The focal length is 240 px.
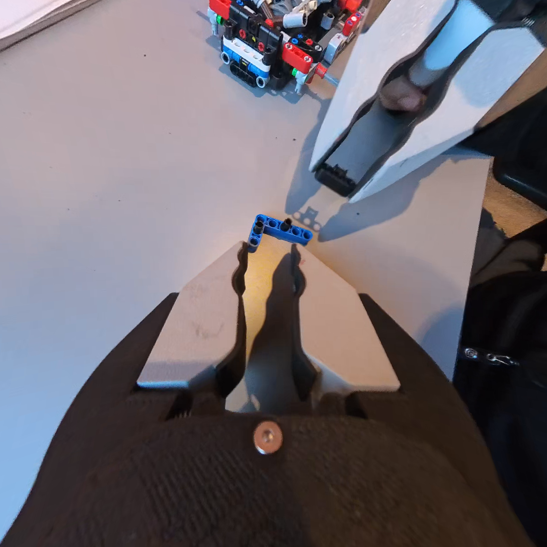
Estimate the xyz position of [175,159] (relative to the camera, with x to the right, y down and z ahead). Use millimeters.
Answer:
(-66, -77, 159)

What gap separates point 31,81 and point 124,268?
13.9cm

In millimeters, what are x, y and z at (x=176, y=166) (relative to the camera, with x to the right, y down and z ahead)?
(-65, -71, 158)

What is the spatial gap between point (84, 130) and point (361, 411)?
0.209 meters

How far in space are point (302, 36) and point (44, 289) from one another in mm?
235

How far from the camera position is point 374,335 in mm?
78

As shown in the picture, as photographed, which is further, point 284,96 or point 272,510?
point 284,96

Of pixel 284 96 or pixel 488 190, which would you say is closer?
pixel 284 96

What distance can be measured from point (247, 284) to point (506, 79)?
161 millimetres

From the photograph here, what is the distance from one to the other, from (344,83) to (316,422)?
5.77 inches

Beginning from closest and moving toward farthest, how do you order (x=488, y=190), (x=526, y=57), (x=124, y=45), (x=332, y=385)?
(x=332, y=385)
(x=526, y=57)
(x=124, y=45)
(x=488, y=190)

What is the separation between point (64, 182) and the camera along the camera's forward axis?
5.51 inches

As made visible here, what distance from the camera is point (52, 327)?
122mm

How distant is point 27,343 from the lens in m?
0.119

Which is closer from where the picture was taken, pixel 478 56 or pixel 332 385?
pixel 332 385

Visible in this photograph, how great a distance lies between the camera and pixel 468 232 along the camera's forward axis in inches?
7.94

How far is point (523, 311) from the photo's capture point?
0.721ft

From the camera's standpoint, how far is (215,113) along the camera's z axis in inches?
6.91

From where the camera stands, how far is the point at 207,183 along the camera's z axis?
0.527 feet

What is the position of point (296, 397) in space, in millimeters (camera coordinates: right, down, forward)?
(13, 71, 141)

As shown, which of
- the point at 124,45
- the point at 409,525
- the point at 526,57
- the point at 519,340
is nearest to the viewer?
the point at 409,525

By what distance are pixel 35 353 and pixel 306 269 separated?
0.138 m

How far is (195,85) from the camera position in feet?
0.580
